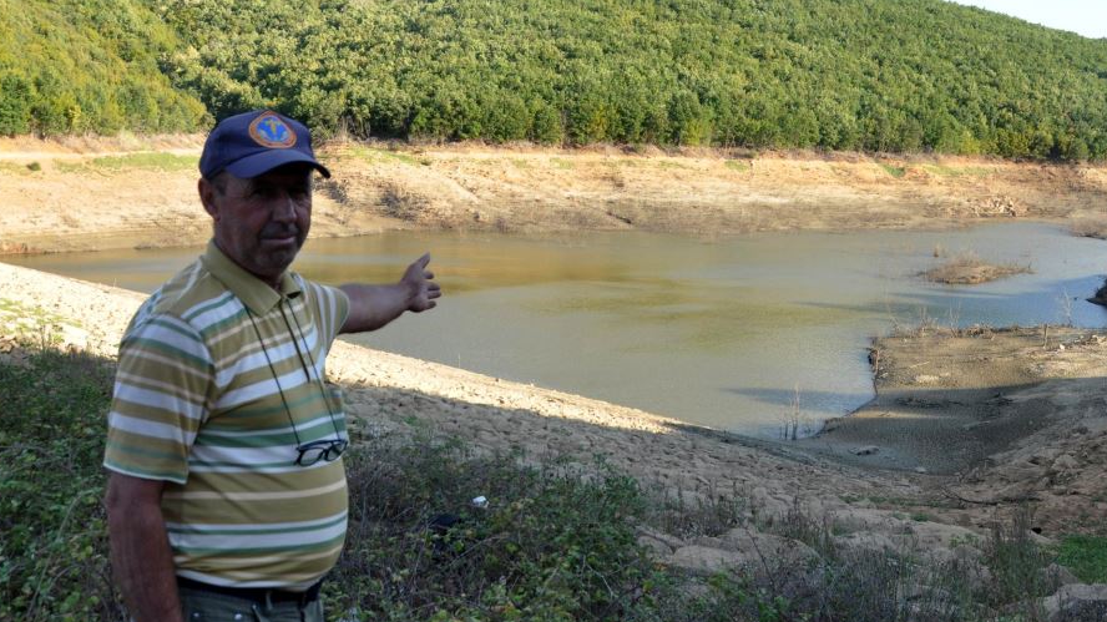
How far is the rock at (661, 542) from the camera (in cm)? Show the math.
Opposite edges: (639, 536), (679, 551)
Real span ≈ 24.6 cm
Apparent span = √((679 − 639)² + (551 − 536)²) = 43 px
Focal length ≈ 1020 px
Distance from the camera = focal length × real span / apparent span = 1020 × 24.6 / 43 = 583.5 cm
